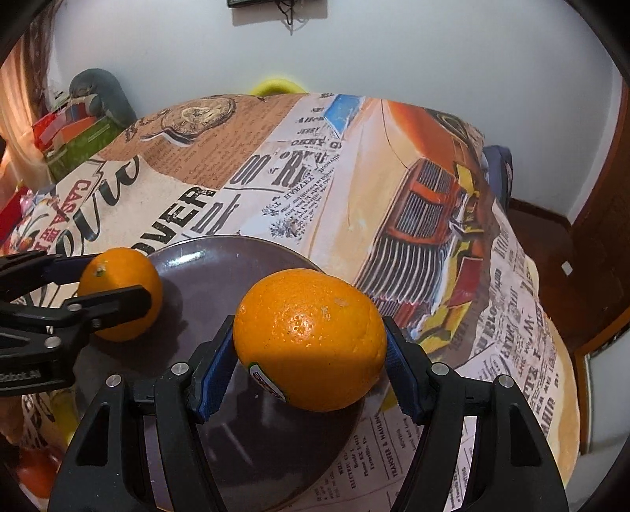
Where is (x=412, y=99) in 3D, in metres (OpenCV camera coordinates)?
(0.476, -0.738, 0.858)

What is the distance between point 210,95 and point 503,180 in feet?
4.879

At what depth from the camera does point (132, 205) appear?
23.7 cm

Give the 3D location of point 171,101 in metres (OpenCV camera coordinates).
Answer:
(-0.746, -0.871, 0.958)

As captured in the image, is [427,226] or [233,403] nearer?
[233,403]

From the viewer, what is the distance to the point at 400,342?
0.284ft

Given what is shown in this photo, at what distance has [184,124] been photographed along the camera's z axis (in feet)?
1.021

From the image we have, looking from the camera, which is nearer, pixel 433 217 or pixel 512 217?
pixel 433 217

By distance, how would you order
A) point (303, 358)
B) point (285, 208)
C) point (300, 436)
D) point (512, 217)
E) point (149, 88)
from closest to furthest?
point (303, 358), point (300, 436), point (285, 208), point (149, 88), point (512, 217)

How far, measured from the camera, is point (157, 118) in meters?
0.317

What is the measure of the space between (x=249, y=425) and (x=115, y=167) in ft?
1.292

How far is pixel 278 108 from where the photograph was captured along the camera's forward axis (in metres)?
0.345

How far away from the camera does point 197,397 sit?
63mm

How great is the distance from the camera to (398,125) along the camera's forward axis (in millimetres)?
266

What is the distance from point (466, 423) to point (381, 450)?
5.5 cm

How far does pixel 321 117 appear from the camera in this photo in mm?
306

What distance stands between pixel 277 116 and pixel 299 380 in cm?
37.3

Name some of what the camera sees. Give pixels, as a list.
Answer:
- bag [78,130]
